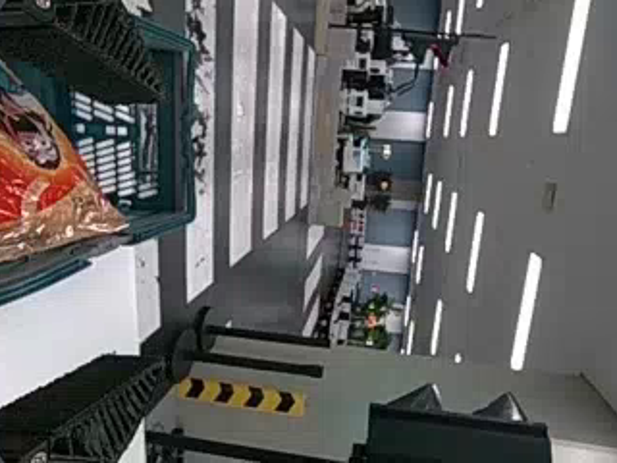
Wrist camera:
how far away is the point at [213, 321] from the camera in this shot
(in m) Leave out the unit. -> 3.08
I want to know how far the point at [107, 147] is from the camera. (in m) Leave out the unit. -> 0.50
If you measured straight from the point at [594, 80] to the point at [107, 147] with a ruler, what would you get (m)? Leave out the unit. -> 3.81
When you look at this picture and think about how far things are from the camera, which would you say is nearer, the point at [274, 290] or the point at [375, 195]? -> point at [274, 290]
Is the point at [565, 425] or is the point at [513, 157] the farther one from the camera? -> point at [513, 157]
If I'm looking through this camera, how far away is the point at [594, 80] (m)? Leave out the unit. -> 3.17
